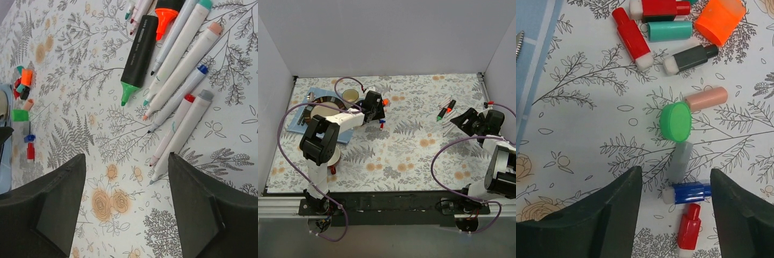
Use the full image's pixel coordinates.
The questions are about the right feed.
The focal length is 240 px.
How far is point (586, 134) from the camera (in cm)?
16.7
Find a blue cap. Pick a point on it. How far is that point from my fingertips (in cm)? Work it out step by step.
Where the fingertips would meet: pixel (675, 174), depth ≈ 14.9 cm
Blue cap: pixel (691, 192), depth ≈ 17.7 cm
Ahead = object depth - fingertip depth = 17.7 - 14.9 = 2.8 cm
Right of the fingertips ≈ 1.2 cm
Down from the fingertips ≈ 1.7 cm
Distance = √(ahead² + right² + down²) = √(2.8² + 1.2² + 1.7²) = 3.5 cm
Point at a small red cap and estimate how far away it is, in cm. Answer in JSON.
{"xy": [689, 227], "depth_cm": 18.0}
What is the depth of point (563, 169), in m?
0.166
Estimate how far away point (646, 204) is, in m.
0.182
